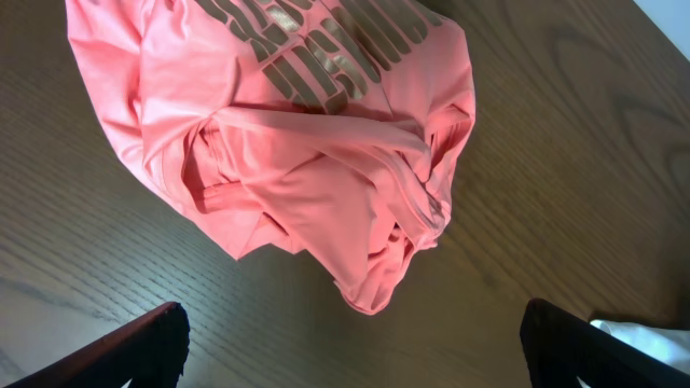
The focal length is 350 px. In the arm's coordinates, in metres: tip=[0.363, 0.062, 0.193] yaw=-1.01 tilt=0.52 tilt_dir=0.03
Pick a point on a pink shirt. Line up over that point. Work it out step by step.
Pink shirt: pixel (214, 73)
Going straight down, the gripper lands at: (280, 235)
Gap right in the picture ≈ -0.046 m
Gap up in the picture ≈ 0.111 m
Picture right, in the arm's axes = (cos(yaw), sin(yaw)) = (cos(-1.01), sin(-1.01)) = (0.532, -0.847)
Picture up, in the arm's axes = (-sin(yaw), cos(yaw)) = (0.847, 0.532)
Move = gap right × picture right + gap up × picture up = -0.046 × (0.532, -0.847) + 0.111 × (0.847, 0.532) = (0.070, 0.098) m
Target = tip + move = (0.363, 0.062) + (0.070, 0.098) = (0.433, 0.160) m
Distance to move = √(0.070² + 0.098²) = 0.120 m
Already lined up (within 0.02 m)? 0.120 ≥ 0.02, so no
